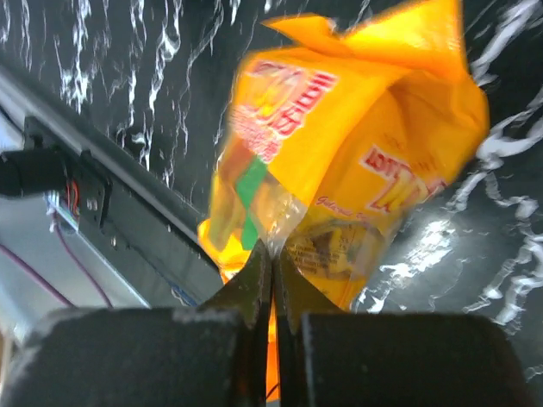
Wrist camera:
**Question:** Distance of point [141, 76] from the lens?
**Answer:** 34.7 centimetres

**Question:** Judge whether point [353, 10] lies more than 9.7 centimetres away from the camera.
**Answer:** yes

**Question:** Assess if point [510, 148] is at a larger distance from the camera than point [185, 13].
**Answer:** no

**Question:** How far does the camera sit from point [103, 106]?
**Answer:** 39.4 centimetres

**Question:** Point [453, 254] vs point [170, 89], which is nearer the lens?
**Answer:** point [453, 254]

